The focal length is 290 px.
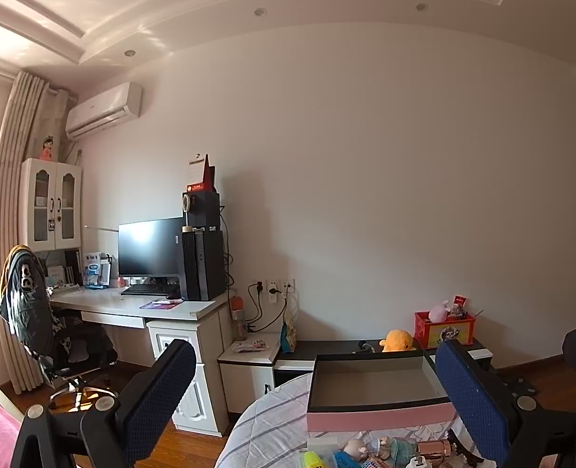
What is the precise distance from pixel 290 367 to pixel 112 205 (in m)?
1.783

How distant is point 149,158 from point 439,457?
2.257 meters

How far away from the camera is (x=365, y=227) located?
167.1 cm

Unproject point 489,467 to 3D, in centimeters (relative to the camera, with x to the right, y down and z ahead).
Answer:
(29.9, 35.1, 24.6)

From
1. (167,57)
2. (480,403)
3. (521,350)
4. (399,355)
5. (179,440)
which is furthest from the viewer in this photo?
(167,57)

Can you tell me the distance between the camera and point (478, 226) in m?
1.551

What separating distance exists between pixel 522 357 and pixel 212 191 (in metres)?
2.424

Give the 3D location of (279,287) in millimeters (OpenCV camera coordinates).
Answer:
(-55, 326, 1743)

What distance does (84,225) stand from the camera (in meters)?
2.052

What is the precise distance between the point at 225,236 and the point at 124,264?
0.752 meters

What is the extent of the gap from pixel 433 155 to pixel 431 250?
60.2 centimetres

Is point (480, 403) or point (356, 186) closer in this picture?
point (480, 403)

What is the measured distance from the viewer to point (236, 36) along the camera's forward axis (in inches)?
72.73

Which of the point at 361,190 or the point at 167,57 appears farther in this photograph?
the point at 167,57

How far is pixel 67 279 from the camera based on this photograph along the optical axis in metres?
1.946

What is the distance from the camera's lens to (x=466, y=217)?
1568 millimetres

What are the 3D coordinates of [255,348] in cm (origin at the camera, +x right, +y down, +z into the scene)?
(-18.5, 62.6, 149.9)

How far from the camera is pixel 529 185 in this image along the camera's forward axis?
4.863 ft

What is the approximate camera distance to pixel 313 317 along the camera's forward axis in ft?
5.603

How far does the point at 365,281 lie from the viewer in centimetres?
166.2

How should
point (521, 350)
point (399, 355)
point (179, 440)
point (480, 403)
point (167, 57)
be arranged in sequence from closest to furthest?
1. point (480, 403)
2. point (399, 355)
3. point (179, 440)
4. point (521, 350)
5. point (167, 57)

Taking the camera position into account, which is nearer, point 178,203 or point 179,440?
point 179,440

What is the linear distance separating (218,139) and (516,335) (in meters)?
2.484
